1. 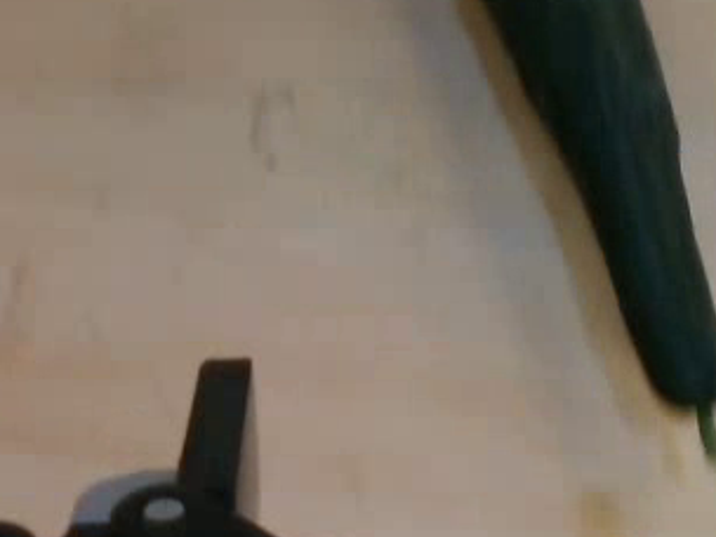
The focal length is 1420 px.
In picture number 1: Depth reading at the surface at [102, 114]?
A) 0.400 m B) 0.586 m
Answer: A
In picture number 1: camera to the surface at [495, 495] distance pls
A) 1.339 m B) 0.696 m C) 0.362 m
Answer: C
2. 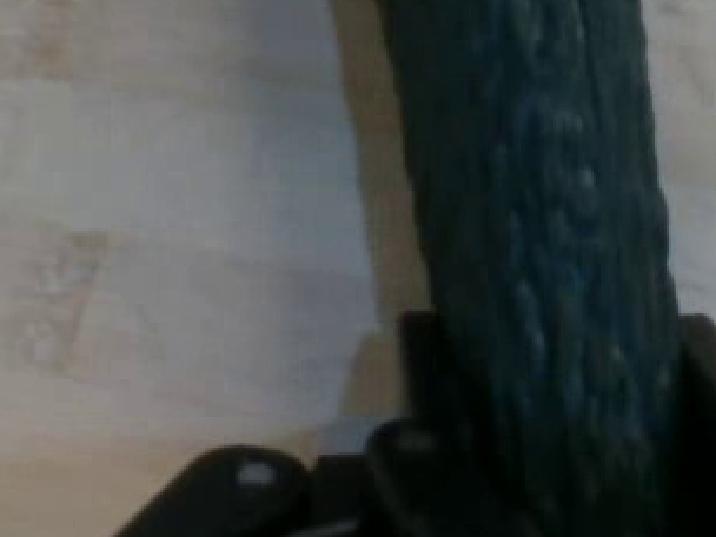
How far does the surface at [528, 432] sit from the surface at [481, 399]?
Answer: 0.006 m
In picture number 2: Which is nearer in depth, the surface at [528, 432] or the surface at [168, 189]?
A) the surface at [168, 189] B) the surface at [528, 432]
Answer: B
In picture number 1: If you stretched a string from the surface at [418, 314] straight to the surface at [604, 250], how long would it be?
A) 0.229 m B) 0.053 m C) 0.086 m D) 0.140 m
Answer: B
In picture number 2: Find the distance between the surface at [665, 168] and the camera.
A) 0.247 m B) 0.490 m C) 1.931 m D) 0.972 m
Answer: A
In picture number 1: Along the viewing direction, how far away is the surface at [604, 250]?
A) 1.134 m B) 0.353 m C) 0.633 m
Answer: B
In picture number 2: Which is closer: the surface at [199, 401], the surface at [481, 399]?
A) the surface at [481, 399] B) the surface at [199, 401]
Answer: A
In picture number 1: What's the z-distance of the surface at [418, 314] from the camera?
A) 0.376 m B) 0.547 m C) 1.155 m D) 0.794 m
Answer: A
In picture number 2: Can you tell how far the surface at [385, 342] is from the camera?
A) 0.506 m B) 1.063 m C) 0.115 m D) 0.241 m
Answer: D
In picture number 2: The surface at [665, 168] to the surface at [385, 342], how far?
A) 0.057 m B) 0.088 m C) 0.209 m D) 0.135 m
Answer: A
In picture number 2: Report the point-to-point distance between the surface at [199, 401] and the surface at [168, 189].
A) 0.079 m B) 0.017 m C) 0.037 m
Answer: C
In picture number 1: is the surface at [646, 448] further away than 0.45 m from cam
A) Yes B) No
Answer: B
